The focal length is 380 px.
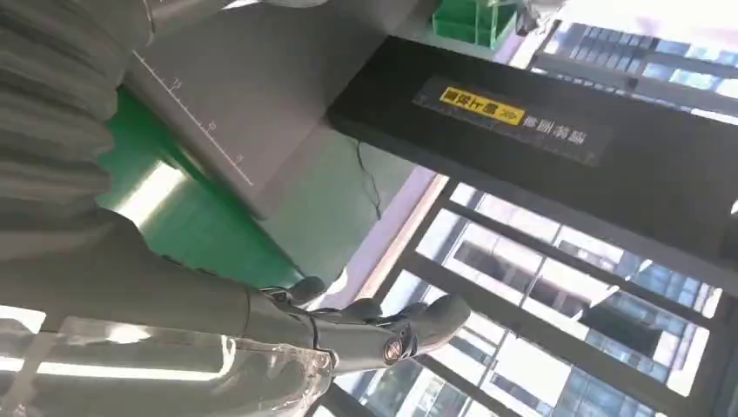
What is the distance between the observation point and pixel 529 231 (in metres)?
3.060

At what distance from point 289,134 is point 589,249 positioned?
3.089 meters

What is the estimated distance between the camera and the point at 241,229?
0.454 meters

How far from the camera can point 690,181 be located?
311 mm

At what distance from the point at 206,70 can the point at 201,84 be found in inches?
0.47

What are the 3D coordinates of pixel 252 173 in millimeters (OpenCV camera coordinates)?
(-124, -40, 401)

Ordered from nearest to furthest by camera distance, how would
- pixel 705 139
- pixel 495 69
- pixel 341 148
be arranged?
pixel 705 139 → pixel 495 69 → pixel 341 148

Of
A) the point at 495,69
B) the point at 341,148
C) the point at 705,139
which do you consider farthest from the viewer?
the point at 341,148

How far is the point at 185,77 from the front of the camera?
0.949 ft

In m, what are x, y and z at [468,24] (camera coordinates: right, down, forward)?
(0.152, -0.287, 0.575)

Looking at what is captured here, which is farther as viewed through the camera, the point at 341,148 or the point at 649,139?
the point at 341,148

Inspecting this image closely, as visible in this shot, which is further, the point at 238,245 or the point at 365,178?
the point at 365,178

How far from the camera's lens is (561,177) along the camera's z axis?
1.115 ft

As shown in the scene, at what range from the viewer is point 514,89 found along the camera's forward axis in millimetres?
399

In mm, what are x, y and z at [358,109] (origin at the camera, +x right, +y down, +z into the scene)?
(-13, -119, 439)

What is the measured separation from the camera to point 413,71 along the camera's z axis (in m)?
0.445

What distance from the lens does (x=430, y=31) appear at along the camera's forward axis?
576 mm

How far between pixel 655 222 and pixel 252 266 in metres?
0.452

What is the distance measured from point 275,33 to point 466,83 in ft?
0.689

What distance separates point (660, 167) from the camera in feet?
1.058

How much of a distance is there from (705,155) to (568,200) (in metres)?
0.118

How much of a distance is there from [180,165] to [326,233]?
1.093 ft
